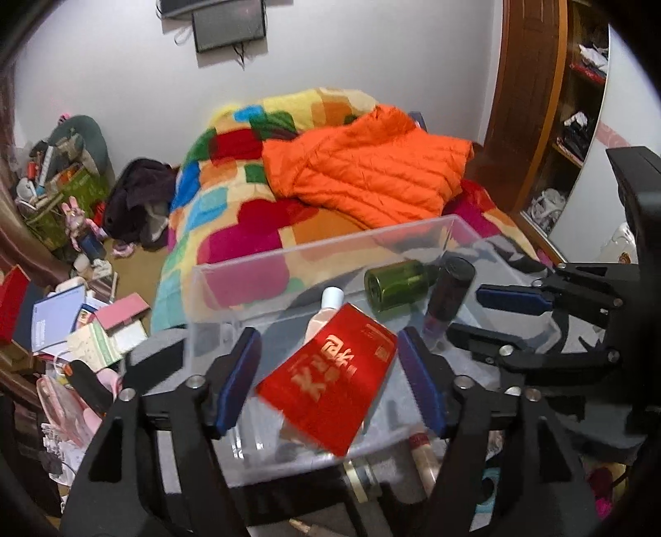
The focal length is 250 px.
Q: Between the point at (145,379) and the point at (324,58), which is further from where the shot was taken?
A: the point at (324,58)
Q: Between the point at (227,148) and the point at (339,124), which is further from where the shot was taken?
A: the point at (339,124)
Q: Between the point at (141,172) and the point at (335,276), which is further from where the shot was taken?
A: the point at (141,172)
